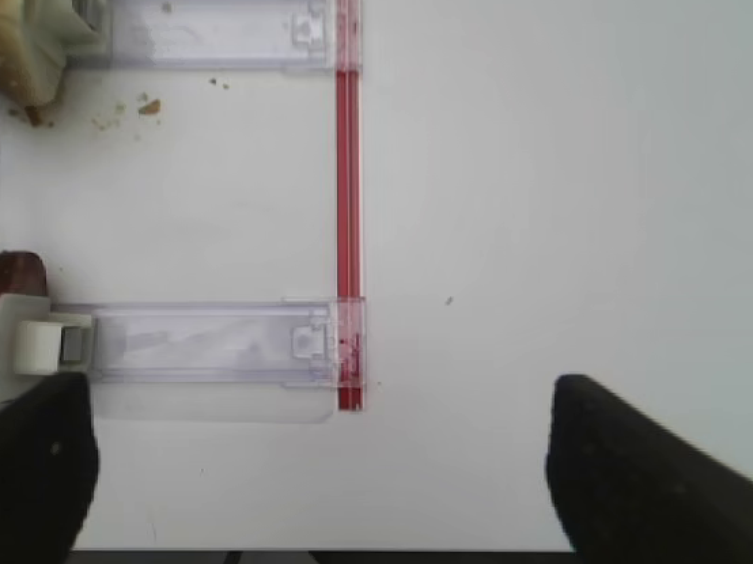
* **camera range to the red strip at (351, 397):** 288 millimetres
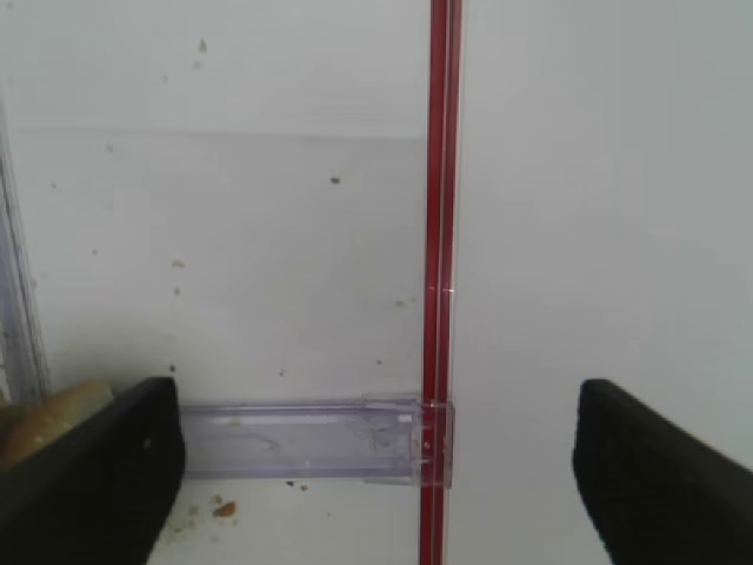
* **camera range to the red strip at (445, 70):** 204 millimetres
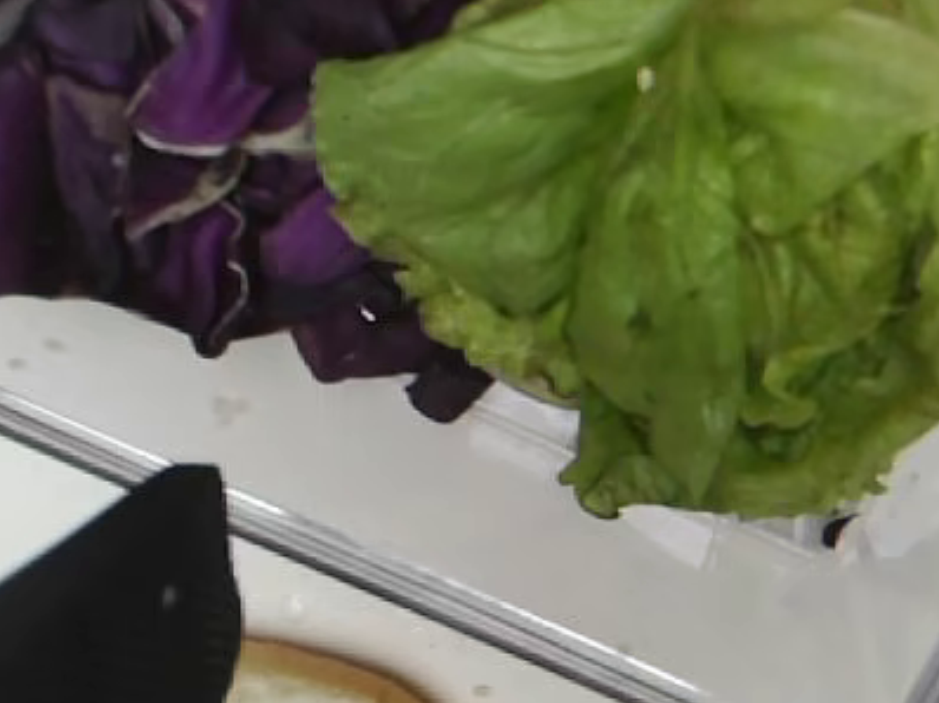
* **camera range to the crinkled green lettuce at (720, 180):** 162 millimetres
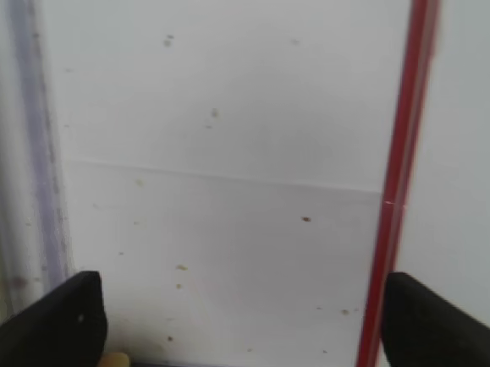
* **camera range to the red strip at (420, 42):** 172 millimetres
